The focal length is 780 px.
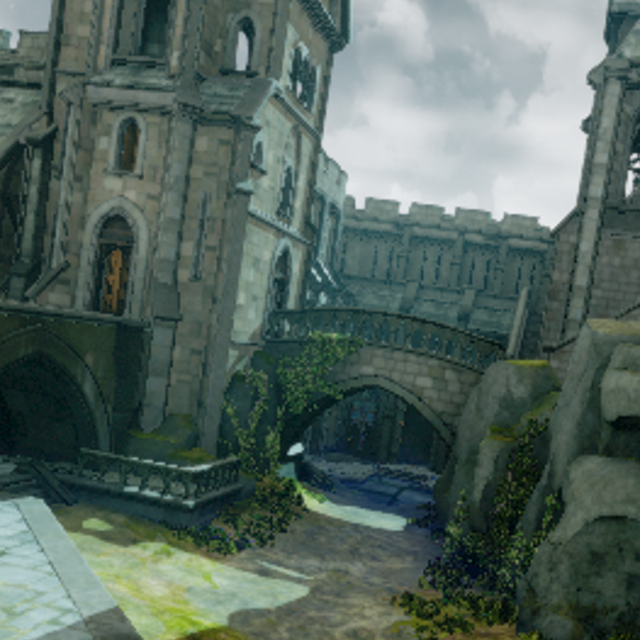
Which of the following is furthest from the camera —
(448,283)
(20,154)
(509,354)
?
(448,283)

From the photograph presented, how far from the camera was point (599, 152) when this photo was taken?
2997 cm

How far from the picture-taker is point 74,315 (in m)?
23.0

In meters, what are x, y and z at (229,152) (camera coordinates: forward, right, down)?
(28.09, -2.99, -5.61)

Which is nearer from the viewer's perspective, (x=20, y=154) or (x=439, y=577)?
(x=439, y=577)

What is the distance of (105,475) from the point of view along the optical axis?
24621 millimetres

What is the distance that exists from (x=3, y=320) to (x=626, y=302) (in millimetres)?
21905

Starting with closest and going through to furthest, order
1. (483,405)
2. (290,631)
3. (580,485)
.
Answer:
(290,631) < (580,485) < (483,405)

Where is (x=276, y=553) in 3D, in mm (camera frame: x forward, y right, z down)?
(22571, -1253, 6995)

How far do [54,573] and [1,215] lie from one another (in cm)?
1991

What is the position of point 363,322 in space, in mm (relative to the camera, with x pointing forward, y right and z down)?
(29925, 1763, 241)

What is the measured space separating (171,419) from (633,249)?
18.5m

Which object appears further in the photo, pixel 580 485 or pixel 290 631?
pixel 580 485

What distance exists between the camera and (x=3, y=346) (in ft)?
66.7

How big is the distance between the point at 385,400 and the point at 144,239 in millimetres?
22117

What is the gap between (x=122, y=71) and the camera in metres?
29.0

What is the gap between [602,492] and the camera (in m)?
17.6

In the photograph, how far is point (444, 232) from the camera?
1991 inches

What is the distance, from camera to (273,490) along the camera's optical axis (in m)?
27.3

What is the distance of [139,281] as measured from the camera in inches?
1111

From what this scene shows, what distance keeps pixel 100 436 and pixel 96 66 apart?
43.2ft

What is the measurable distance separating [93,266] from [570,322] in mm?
17867

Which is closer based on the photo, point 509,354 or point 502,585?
point 502,585
